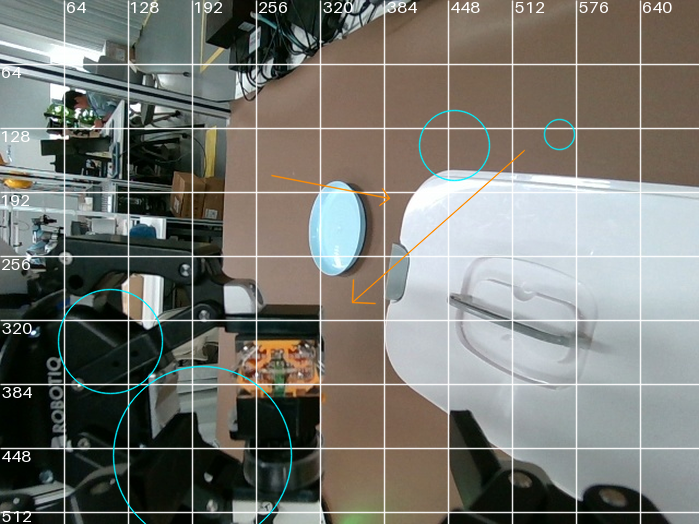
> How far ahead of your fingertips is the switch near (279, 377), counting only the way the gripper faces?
1.2 cm.
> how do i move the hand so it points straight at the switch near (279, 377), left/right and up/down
Left: 1.9 cm, up: 1.2 cm.
